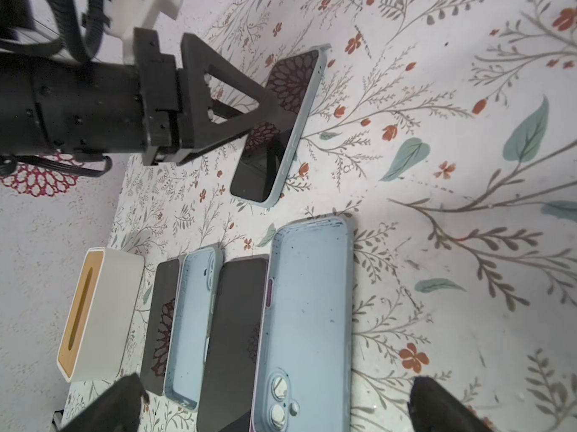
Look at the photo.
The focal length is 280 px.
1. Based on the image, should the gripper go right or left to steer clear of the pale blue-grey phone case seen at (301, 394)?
left
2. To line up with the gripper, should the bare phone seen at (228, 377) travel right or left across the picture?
right
